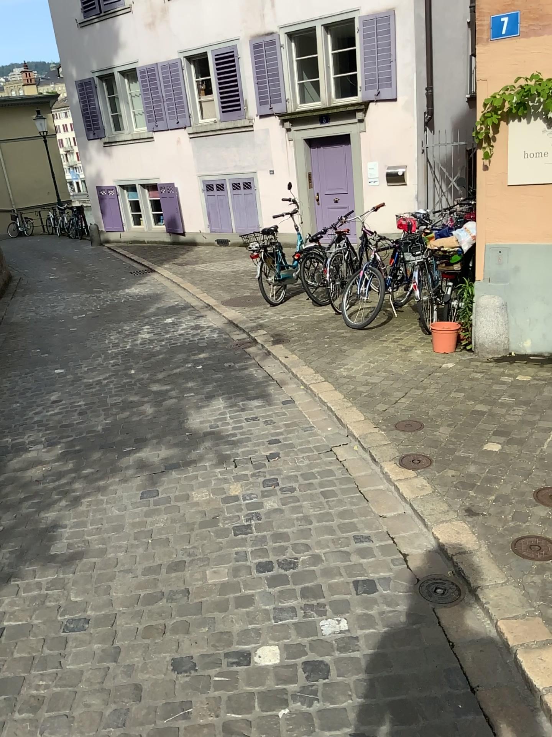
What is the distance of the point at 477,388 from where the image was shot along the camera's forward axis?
14.1 feet

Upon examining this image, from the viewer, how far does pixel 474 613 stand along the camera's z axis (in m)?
2.26

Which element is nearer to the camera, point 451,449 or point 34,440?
point 451,449

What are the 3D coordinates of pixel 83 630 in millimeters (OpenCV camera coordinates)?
(-729, 1027, 2342)

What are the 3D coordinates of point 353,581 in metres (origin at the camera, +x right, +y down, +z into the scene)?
(0.32, 0.90, 2.50)

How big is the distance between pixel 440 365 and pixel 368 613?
9.35 ft

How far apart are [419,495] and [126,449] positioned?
1.92 meters

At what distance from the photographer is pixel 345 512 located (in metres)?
3.03

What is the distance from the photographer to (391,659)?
208 cm

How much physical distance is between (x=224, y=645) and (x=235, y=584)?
348 millimetres

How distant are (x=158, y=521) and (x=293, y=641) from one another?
3.66 ft

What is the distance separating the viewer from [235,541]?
9.35ft

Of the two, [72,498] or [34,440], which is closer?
[72,498]

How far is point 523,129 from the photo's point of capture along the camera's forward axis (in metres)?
4.49

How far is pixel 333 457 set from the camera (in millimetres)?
3615

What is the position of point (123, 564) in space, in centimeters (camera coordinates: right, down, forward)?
(-67, 91, 274)

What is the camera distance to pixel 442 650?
2094 millimetres

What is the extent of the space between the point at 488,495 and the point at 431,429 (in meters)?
0.86

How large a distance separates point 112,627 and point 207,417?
216 centimetres

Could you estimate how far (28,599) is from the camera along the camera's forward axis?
256 centimetres
